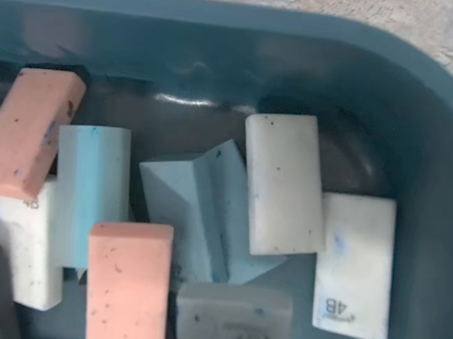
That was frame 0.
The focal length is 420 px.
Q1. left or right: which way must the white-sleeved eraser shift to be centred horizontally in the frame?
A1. Left

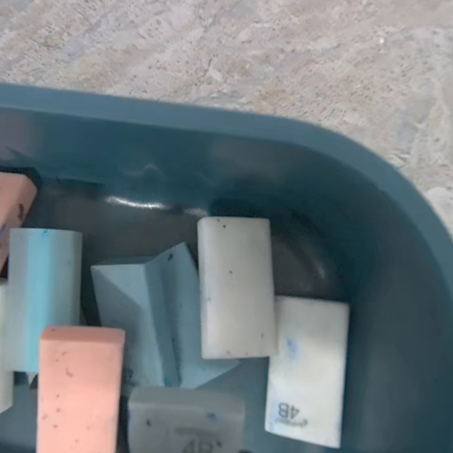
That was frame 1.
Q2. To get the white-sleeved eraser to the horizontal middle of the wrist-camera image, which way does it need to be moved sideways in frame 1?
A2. Left

